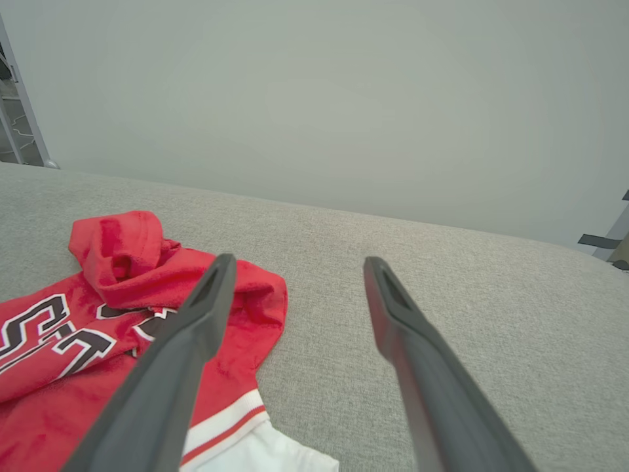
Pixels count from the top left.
Along the viewing direction, how far away is the spot at pixel column 336, row 178?
Answer: Approx. 24.0 inches.
How far back from the lens is the spot at pixel column 49, row 46?
Answer: Approx. 22.5 inches.
whats closer to the camera the spot at pixel column 52, row 42 or the spot at pixel column 591, row 266
Answer: The spot at pixel column 591, row 266.
How far away from the viewer does the spot at pixel column 477, row 99 sit?
Answer: Approx. 19.6 inches.
